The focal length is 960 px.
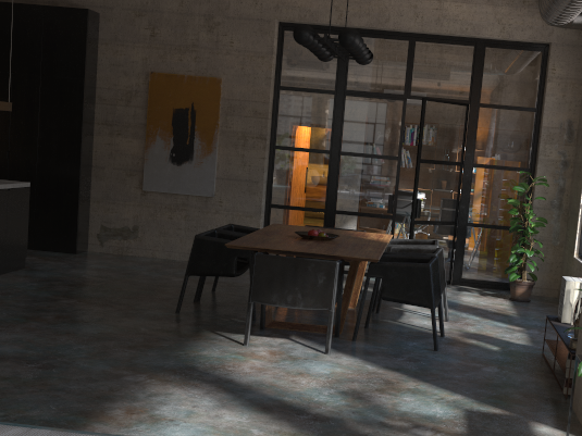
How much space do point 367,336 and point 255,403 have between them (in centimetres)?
260

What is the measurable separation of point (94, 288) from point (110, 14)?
4180mm

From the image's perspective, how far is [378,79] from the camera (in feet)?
40.3

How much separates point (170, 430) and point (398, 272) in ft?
10.6

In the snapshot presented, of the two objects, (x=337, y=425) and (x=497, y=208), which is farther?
(x=497, y=208)

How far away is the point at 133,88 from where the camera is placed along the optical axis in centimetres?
1253

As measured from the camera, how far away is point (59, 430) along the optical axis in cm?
384

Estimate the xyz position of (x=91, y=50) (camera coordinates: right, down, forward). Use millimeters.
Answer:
(-2456, -2068, 12356)

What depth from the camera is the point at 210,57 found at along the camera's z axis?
486 inches

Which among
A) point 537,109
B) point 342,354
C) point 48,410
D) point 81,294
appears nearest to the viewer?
point 48,410

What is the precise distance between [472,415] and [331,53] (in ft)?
14.9

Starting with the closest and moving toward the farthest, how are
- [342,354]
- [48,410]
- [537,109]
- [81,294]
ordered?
[48,410] → [342,354] → [81,294] → [537,109]

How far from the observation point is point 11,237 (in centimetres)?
1047

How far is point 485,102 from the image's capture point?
12107 millimetres

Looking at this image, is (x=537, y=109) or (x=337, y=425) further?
(x=537, y=109)

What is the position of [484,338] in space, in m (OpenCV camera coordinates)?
(1.79, 1.12, 8.80)

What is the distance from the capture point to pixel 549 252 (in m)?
11.9

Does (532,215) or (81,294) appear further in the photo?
(532,215)

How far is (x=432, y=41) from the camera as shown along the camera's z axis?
39.8 ft

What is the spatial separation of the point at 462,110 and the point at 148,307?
5082 mm

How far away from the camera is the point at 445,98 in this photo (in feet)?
39.9

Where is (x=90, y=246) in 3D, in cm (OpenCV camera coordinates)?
(-259, 38, 1276)

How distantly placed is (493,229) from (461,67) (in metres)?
2.08
